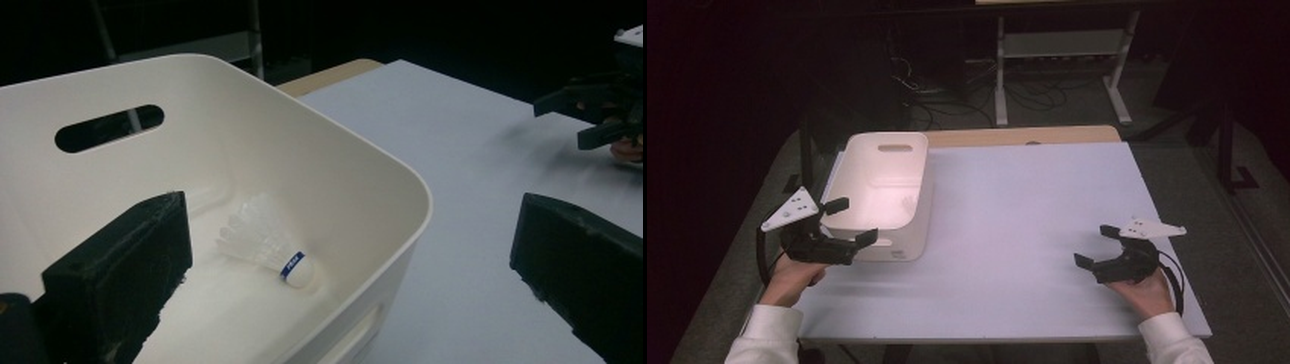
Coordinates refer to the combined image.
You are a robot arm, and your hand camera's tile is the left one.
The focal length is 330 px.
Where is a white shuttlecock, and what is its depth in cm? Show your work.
Position in the image: (266, 246)
Edge pixels: (231, 217), (305, 252)
Span in the image = √((305 - 231)² + (252 - 217)²) = 82 px
True span ≈ 7.0 cm
Depth = focal length · true span / span in the image = 330 · 7.0 / 82 = 28.2 cm
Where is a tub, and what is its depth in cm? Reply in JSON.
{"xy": [365, 159], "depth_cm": 19.2}
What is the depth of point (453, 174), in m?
0.41
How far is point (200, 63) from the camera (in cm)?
28.2
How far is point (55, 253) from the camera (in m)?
0.27
